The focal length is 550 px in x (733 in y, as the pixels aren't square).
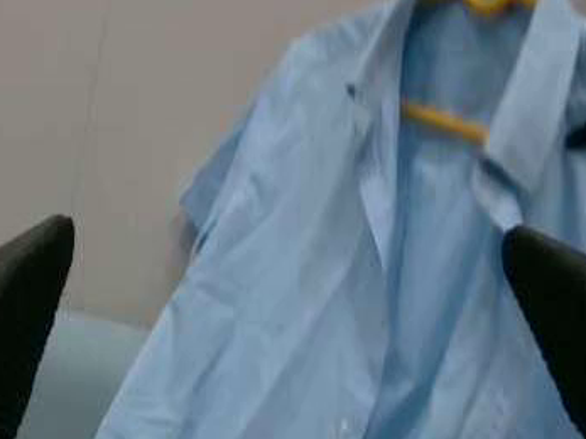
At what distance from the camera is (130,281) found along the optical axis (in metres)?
0.651

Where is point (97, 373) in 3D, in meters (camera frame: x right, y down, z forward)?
(-0.197, 0.116, 0.530)

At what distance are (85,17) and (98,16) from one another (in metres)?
0.015

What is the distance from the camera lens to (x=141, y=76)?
0.637 meters

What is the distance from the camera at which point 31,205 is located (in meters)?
0.594

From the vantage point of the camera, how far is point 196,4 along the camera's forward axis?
657 millimetres

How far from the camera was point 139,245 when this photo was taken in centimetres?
65.3

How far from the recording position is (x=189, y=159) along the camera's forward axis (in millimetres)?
676

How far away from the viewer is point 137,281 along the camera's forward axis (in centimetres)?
65.5

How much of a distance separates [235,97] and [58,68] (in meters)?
0.215

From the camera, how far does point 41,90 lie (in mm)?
587

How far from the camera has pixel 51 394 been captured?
50.4 centimetres

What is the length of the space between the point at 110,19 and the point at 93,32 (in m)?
0.023

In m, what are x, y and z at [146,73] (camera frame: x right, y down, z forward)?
(-0.175, -0.130, 0.640)

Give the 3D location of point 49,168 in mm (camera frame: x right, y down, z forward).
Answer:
(-276, -44, 598)
